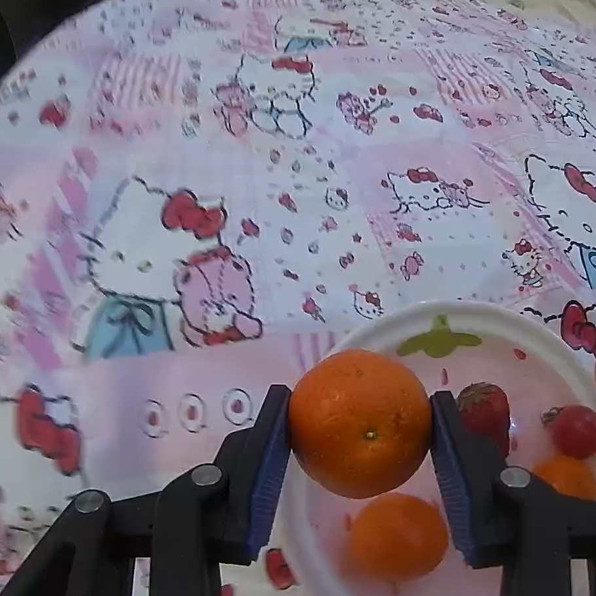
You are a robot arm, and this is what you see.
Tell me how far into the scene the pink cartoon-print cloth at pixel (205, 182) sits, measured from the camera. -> 25.2 cm.
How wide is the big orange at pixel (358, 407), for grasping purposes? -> 3.8 cm.
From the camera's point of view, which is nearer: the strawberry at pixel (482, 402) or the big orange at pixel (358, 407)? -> The big orange.
